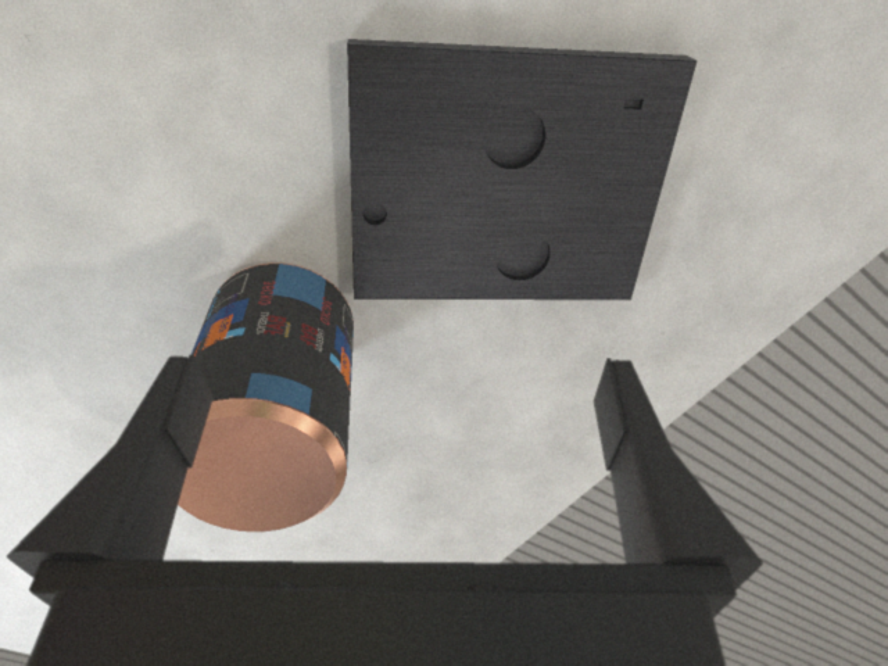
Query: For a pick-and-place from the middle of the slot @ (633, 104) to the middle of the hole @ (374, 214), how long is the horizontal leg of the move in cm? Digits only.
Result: 12.4
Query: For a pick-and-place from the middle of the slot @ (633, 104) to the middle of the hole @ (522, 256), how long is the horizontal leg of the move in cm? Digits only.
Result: 8.5
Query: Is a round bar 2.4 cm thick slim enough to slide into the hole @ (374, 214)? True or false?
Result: False.
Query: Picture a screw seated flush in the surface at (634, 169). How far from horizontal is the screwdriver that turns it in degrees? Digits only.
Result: 90
